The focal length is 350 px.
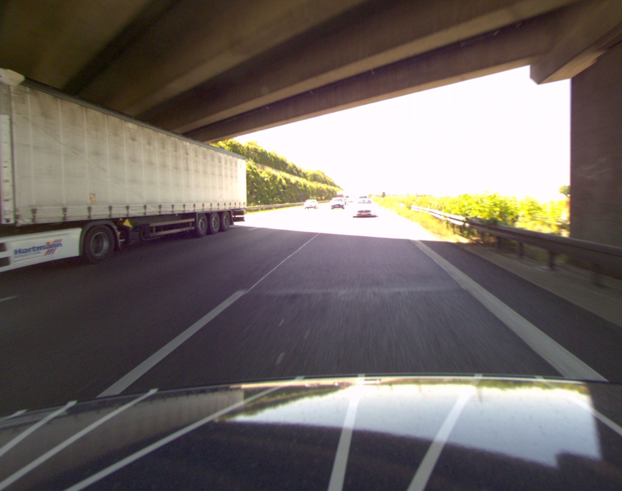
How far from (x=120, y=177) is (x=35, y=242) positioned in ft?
9.63

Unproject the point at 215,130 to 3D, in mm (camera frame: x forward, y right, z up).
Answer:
(19248, -5030, 6379)

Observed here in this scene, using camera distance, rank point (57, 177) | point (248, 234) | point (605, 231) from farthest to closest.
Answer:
point (248, 234)
point (57, 177)
point (605, 231)

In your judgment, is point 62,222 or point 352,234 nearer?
point 62,222

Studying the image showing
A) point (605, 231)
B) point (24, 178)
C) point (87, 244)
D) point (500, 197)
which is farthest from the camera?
point (500, 197)

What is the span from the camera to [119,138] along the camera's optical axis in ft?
33.3

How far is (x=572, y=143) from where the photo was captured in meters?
6.04

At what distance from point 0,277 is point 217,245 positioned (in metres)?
6.39

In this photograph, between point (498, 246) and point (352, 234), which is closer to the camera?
point (498, 246)

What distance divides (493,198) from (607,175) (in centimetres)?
736

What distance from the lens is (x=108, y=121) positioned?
9760mm

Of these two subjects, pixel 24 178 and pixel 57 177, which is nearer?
pixel 24 178

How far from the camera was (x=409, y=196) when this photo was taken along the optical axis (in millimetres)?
30066

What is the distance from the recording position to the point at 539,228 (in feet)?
31.9

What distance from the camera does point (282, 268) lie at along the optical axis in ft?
27.9

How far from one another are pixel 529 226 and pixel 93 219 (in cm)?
1246

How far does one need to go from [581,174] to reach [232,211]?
15.5m

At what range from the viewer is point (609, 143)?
5069mm

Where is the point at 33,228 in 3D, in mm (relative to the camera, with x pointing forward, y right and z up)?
(7900, -5453, 426)

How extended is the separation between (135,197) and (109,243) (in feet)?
5.21

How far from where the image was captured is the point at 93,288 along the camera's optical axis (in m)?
7.65

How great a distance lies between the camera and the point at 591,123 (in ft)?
18.0

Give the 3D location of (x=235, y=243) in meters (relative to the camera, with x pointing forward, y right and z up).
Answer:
(13.70, -2.70, 0.15)
